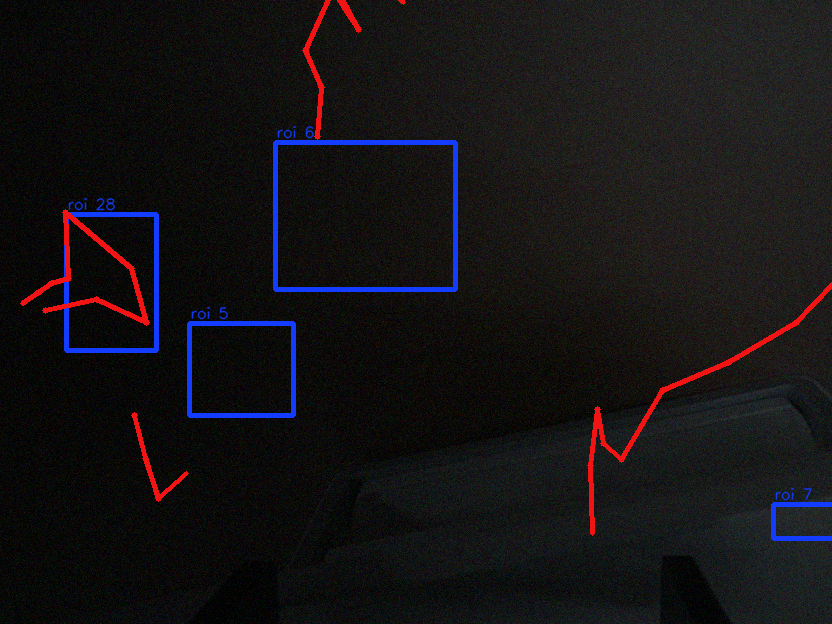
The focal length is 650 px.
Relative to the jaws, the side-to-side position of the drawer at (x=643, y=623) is two inches to the right.
